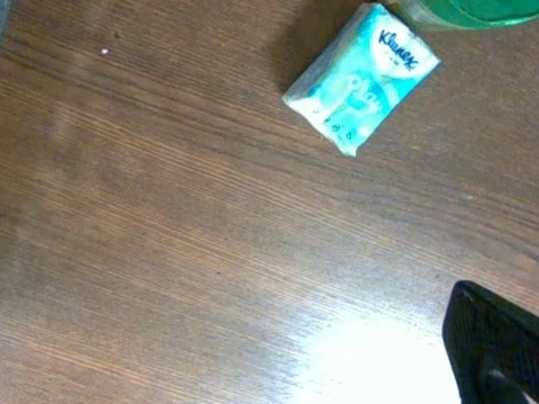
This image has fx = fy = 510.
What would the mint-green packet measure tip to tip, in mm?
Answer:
73 mm.
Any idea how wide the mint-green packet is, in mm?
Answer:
48 mm.
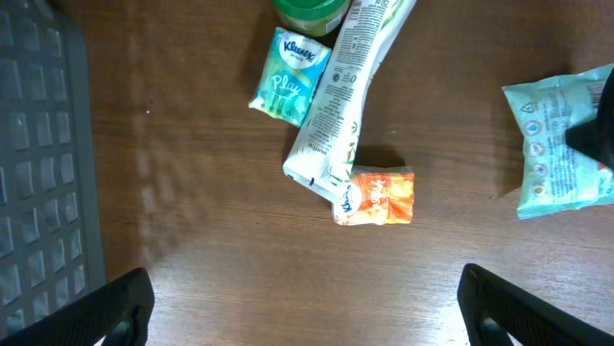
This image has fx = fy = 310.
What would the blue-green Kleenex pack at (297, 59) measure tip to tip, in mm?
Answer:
72 mm.
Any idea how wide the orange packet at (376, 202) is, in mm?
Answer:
64 mm.
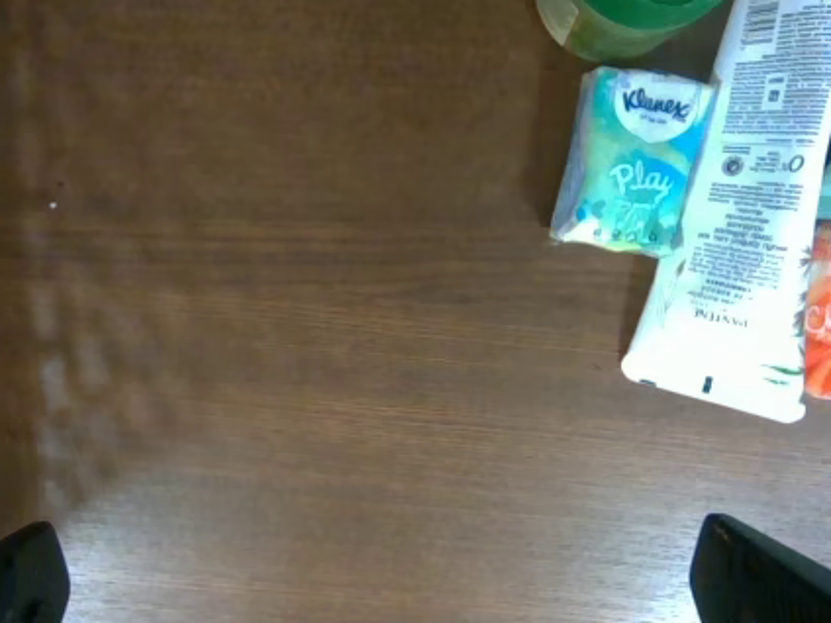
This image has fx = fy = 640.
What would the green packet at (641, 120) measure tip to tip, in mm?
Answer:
73 mm.
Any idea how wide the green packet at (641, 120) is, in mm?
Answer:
49 mm.
